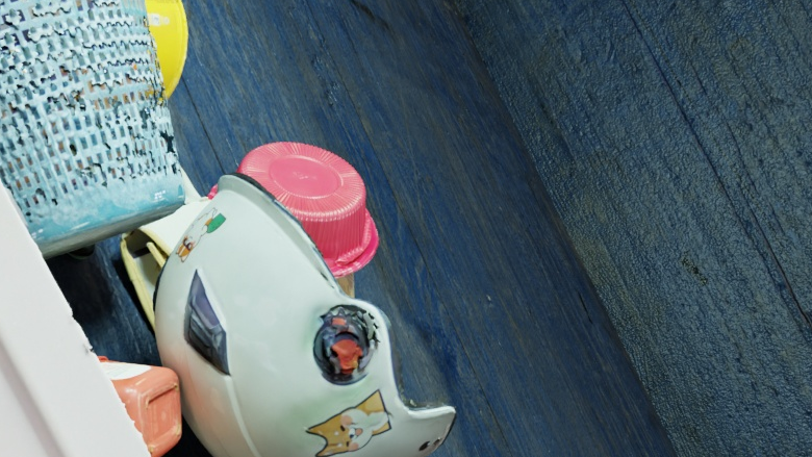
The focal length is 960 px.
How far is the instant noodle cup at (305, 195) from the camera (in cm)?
101.3
